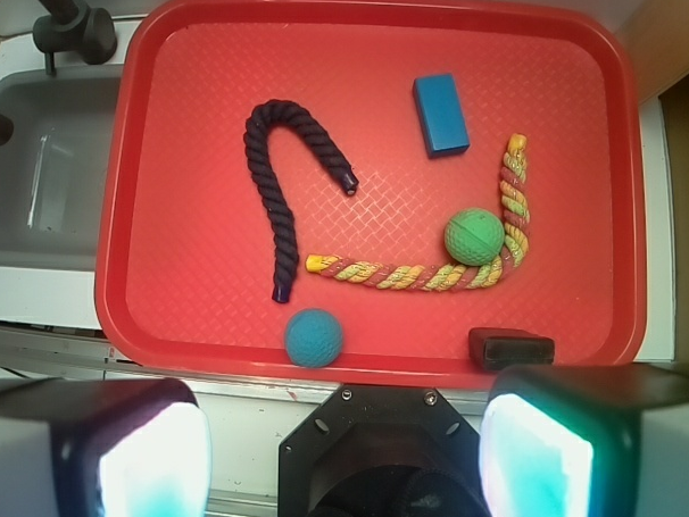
Tell me how far into the scene the green ball near [475, 236] sits, measured from the camera. (Unit: centimeters) Reply in plain English.
=> Estimated at 25.5 cm.
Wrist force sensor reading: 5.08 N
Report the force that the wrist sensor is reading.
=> The wrist force sensor reads 5.08 N.
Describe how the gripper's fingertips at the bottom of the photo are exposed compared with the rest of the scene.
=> The fingertips look overexposed and glow white and teal, while the rest of the scene is evenly lit.
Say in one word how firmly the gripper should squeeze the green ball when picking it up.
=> Gently
Does the blue block near [441, 114] lie beyond 20 cm of the camera?
=> yes
Along the viewing direction, how far away is the blue ball near [314, 336], in centimeters? Reply in plain English.
=> Looks like 25.3 cm.
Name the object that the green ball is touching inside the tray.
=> The multicoloured twisted rope.
